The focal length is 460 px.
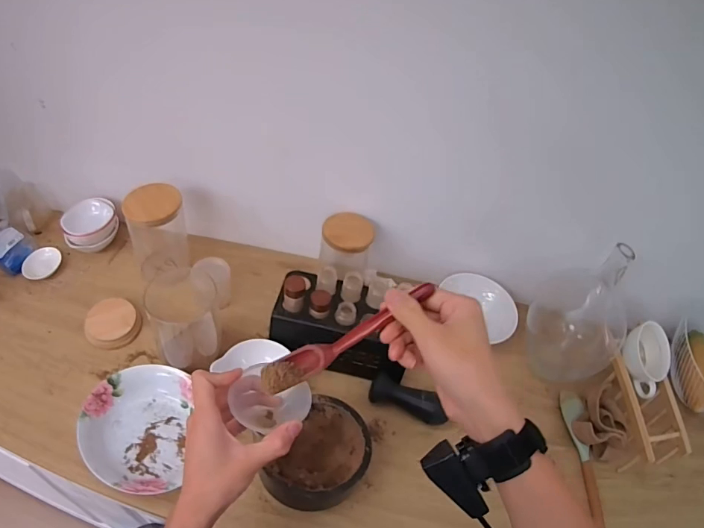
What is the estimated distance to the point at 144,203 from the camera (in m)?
0.669

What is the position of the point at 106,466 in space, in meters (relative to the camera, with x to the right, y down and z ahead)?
(-0.315, 0.267, 0.498)

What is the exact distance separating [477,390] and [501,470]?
6.4cm

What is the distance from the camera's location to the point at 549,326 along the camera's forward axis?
2.302ft

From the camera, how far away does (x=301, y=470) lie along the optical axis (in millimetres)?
491

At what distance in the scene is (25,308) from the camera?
67.3 cm

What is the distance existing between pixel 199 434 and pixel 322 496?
0.200 m

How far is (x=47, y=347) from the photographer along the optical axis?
0.623 m

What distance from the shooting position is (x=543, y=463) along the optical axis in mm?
295

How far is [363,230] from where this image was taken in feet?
2.431

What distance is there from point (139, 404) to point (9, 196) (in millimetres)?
585

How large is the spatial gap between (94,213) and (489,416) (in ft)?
2.557

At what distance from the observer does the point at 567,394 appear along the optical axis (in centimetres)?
69.0

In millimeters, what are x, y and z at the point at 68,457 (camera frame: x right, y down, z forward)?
(-383, 268, 504)

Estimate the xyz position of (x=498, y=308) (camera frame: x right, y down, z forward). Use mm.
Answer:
(253, 73, 760)

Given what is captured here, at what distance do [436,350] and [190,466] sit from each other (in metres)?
0.222

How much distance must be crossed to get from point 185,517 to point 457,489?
8.85 inches

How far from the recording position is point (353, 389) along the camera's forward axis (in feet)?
2.143
